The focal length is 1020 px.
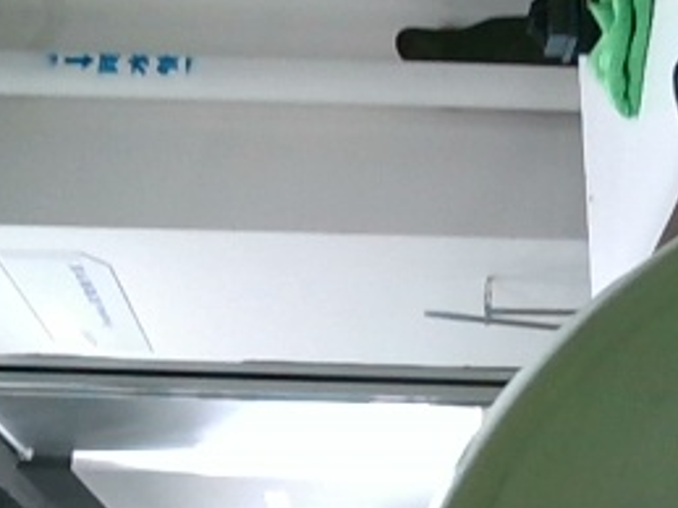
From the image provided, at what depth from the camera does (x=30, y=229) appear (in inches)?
108.55

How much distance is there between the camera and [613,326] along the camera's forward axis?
0.15m

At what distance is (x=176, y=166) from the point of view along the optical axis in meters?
2.82

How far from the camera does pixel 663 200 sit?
3.086ft

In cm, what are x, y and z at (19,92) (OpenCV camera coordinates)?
(-86.1, -42.7, 293.1)

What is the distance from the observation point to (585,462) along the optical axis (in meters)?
0.16

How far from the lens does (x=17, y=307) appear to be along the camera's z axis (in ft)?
9.89

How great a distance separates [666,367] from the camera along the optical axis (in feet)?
0.52

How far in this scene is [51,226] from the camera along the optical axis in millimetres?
2750

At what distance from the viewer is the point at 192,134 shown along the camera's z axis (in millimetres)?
2871
